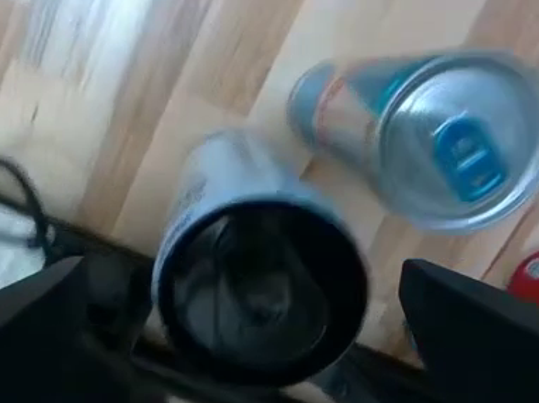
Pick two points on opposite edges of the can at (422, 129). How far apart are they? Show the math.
Actual size ≈ 5.0 cm
Edge pixels: (417, 57), (430, 230)
Size in pixels = √((430 − 417)² + (230 − 57)²) = 173 px
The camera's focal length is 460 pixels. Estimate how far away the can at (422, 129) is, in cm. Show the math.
Depth = focal length × actual size ÷ size in pixels = 460 × 5.0 ÷ 173 = 13.3 cm
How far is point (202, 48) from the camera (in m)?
0.246
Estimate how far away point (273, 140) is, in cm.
26.0
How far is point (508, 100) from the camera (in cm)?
12.4
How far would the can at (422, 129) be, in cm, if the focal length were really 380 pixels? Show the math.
Depth = focal length × actual size ÷ size in pixels = 380 × 5.0 ÷ 173 = 11.0 cm
